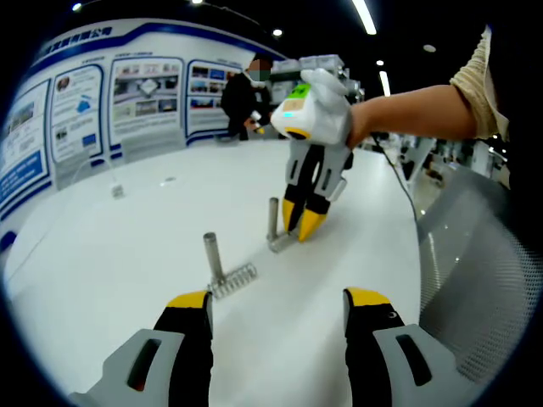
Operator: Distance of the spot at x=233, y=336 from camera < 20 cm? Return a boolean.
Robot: true
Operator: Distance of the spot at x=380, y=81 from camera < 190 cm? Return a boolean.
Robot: false
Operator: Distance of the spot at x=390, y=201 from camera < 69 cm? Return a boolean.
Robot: true
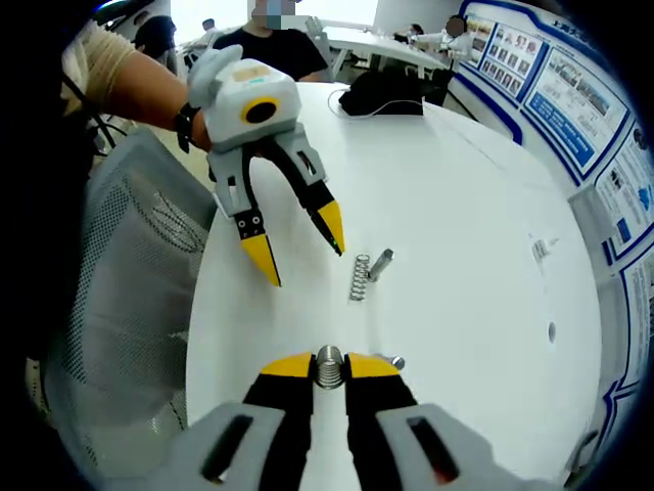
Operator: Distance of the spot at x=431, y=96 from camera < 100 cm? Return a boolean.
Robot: false
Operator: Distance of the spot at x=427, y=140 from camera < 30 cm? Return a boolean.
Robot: false
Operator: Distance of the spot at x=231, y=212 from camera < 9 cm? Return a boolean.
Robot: false
